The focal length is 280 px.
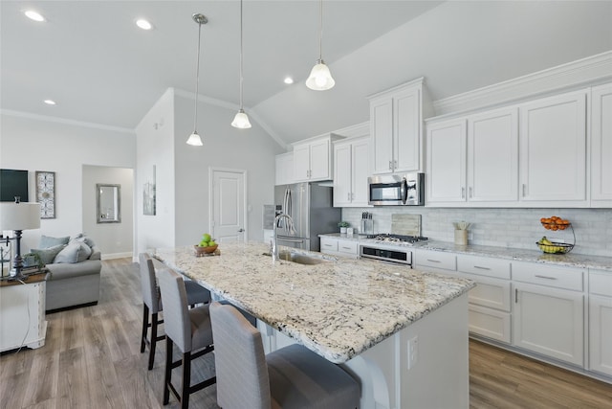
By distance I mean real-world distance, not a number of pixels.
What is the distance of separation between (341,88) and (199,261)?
3.14m

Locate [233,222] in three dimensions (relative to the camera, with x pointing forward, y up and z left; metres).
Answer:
(5.19, -0.34, 1.34)

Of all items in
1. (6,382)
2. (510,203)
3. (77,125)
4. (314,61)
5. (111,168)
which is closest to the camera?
(6,382)

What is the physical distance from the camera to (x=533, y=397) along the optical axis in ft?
6.48

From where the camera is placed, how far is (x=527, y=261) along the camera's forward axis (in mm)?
2420

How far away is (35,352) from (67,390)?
888 millimetres

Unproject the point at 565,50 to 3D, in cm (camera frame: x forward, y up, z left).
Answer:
(257, 141, -238)

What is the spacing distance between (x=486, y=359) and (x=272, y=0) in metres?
3.75

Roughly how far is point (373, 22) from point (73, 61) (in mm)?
3804

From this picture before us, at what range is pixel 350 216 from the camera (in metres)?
4.79

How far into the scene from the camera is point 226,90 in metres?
4.56

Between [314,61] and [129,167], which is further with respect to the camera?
[129,167]

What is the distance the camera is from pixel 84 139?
613 cm

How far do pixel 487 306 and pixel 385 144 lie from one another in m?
2.16

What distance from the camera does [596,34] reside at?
239 cm

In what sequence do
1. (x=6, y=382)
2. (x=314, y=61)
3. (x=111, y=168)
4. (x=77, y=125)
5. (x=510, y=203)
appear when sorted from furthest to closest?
1. (x=111, y=168)
2. (x=77, y=125)
3. (x=314, y=61)
4. (x=510, y=203)
5. (x=6, y=382)

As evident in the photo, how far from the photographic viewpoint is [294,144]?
17.3ft

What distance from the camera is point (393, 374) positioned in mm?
1102

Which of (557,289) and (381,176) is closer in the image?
(557,289)

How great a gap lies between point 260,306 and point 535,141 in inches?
116

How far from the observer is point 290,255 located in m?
2.61

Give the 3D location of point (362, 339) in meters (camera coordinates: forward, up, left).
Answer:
(0.91, -0.44, -0.19)

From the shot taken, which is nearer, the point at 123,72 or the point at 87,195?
the point at 123,72
